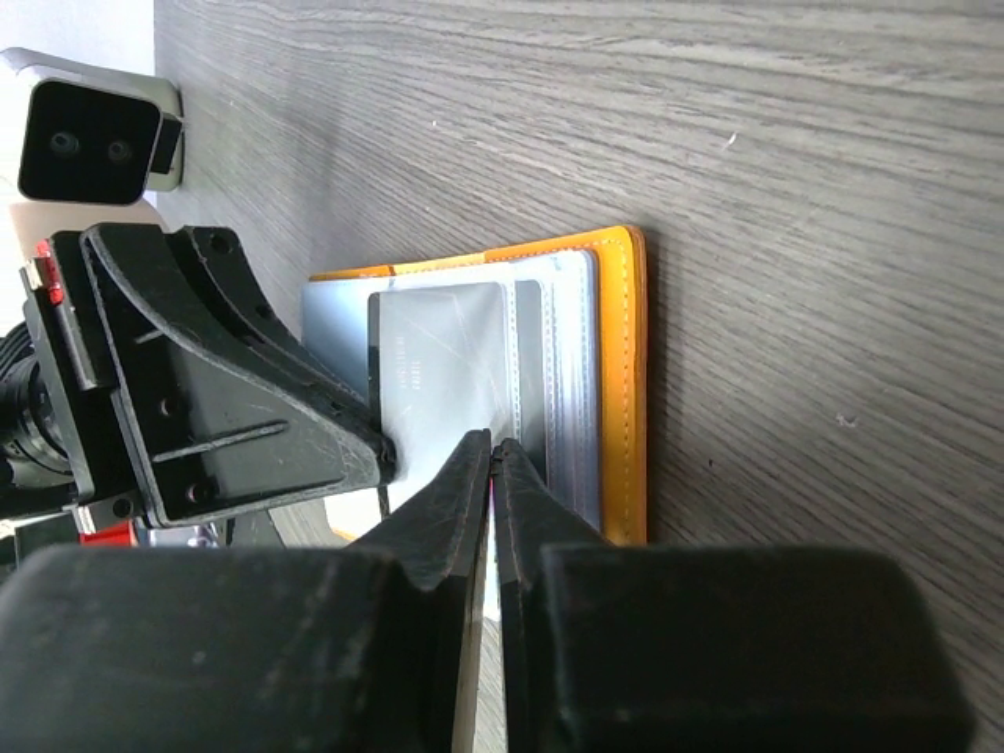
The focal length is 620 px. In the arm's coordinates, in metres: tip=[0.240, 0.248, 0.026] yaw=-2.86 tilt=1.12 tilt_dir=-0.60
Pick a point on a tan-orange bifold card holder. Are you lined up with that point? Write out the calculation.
Tan-orange bifold card holder: at (618, 247)
Going straight down, the gripper lands at: (545, 441)
Offset right in the image: about 0.031 m
Offset up in the image: about 0.046 m
Image right, in the arm's axes = (cos(yaw), sin(yaw)) = (cos(-2.86), sin(-2.86)) = (-0.961, -0.278)
Image up, in the arm's axes = (-sin(yaw), cos(yaw)) = (0.278, -0.961)
Move = offset right * image right + offset up * image up = 0.031 * (-0.961, -0.278) + 0.046 * (0.278, -0.961) = (-0.017, -0.053) m
New position = tip + move = (0.240, 0.248) + (-0.017, -0.053) = (0.223, 0.195) m
Distance to move = sqrt((-0.017)^2 + (-0.053)^2) = 0.056 m
Lined up (within 0.02 m)? 0.056 >= 0.02, so no
